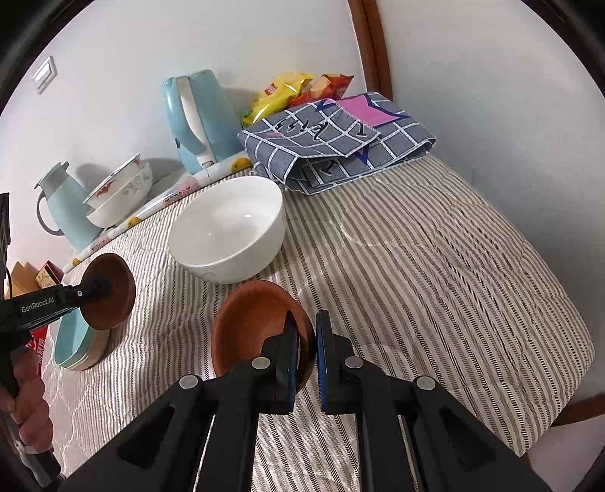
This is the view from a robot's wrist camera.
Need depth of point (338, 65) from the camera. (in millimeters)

435 mm

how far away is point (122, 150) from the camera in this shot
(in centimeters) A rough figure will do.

41 cm

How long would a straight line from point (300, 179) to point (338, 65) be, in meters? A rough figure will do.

0.42 m

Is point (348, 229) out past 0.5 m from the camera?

no

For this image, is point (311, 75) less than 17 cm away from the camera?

no

